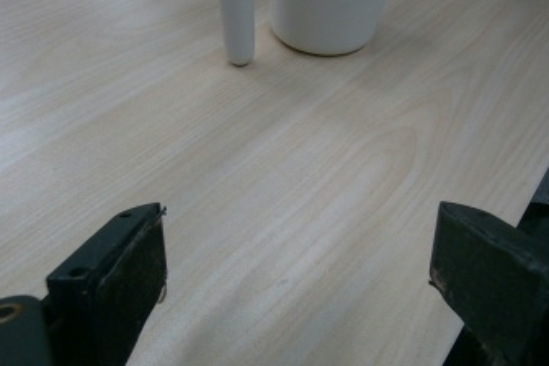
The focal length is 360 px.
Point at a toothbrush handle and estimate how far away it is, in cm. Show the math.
Position in the image: (234, 17)
Opposite edges: (224, 33), (254, 33)
Size in pixels = 254 - 224 = 30 px
Actual size ≈ 1.6 cm
Depth = focal length · actual size / size in pixels = 360 · 1.6 / 30 = 19.2 cm
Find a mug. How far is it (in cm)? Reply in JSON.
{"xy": [327, 28], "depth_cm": 20.4}
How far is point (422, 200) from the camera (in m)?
0.16
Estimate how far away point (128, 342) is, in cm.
7.5
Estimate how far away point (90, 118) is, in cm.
18.5
